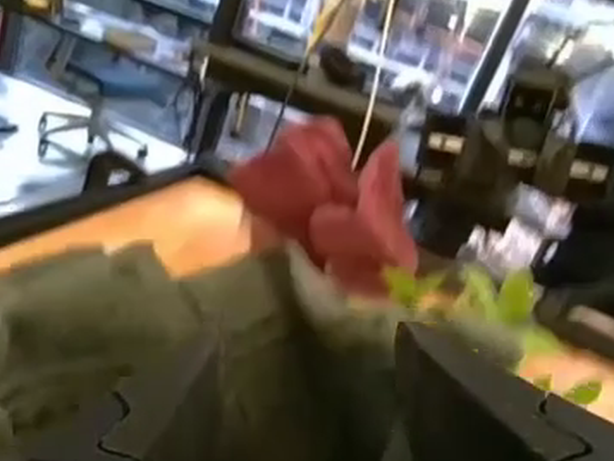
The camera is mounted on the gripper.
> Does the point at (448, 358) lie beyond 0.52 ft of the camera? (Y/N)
N
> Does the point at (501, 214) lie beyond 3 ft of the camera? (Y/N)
N
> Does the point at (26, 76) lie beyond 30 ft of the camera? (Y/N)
N
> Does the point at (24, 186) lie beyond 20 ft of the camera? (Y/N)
N
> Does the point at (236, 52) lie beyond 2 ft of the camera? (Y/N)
Y
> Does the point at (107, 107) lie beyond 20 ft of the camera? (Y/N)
N
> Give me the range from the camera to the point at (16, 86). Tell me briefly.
The estimated depth of the point at (16, 86) from the camera is 13.6 ft.
